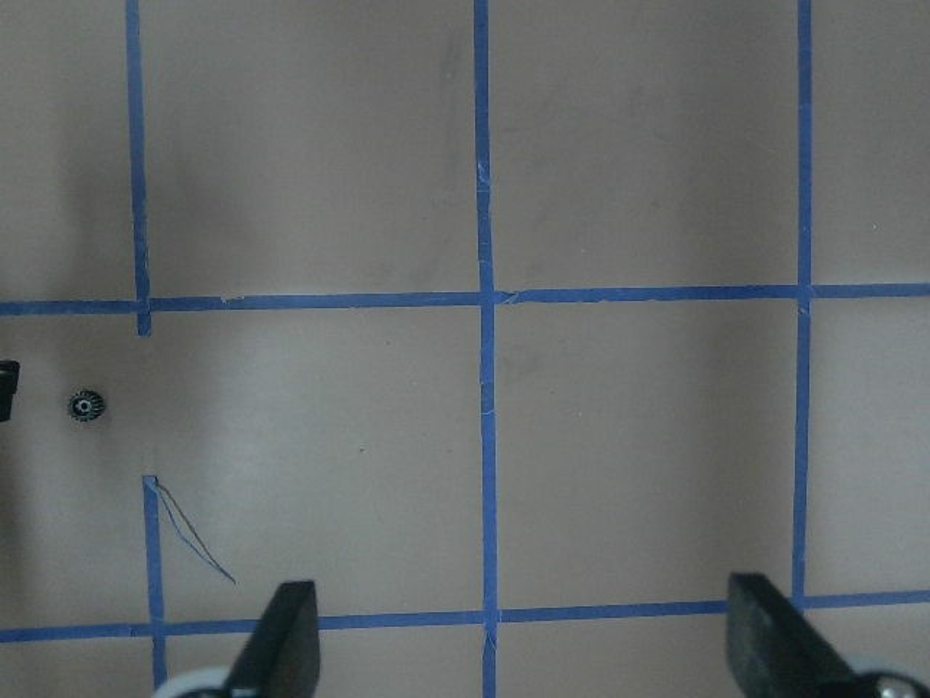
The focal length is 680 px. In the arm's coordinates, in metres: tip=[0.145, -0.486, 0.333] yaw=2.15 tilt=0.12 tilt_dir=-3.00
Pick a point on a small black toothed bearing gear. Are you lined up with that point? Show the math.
Small black toothed bearing gear: pixel (85, 406)
Spot straight below the gripper: (463, 427)
Gap right in the picture: about -0.270 m
Gap up in the picture: about 0.025 m
Picture right, in the arm's axes = (cos(yaw), sin(yaw)) = (cos(2.15), sin(2.15)) = (-0.547, 0.837)
Picture up, in the arm's axes = (-sin(yaw), cos(yaw)) = (-0.837, -0.547)
Move = gap right * picture right + gap up * picture up = -0.270 * (-0.547, 0.837) + 0.025 * (-0.837, -0.547) = (0.127, -0.240) m
Target = tip + move = (0.145, -0.486) + (0.127, -0.240) = (0.272, -0.726) m
Length of the move = sqrt(0.127^2 + (-0.240)^2) = 0.272 m
Lined up (within 0.02 m)? 0.272 >= 0.02, so no
